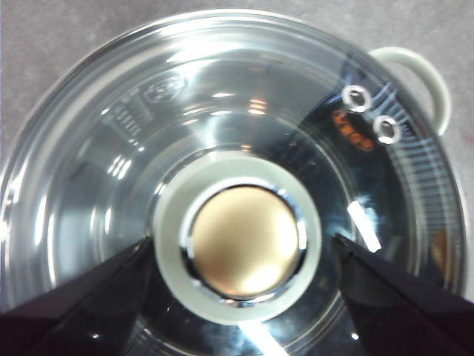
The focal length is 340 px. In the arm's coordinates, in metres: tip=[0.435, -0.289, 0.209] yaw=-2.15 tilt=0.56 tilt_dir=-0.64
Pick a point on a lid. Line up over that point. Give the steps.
Lid: at (247, 162)
Where the gripper would land: (245, 259)
Gap right in the image ≈ 0.001 m
Gap up in the image ≈ 0.034 m
Image right, in the arm's axes = (cos(yaw), sin(yaw)) = (cos(-2.15), sin(-2.15)) = (-0.547, -0.837)
Image up, in the arm's axes = (-sin(yaw), cos(yaw)) = (0.837, -0.547)
Move = gap right * image right + gap up * image up = 0.001 * (-0.547, -0.837) + 0.034 * (0.837, -0.547) = (0.028, -0.019) m
Target = tip + move = (0.435, -0.289) + (0.028, -0.019) = (0.463, -0.308) m
Distance to move = sqrt(0.028^2 + (-0.019)^2) = 0.034 m
Lined up to begin with (within 0.02 m)? 0.034 >= 0.02, so no
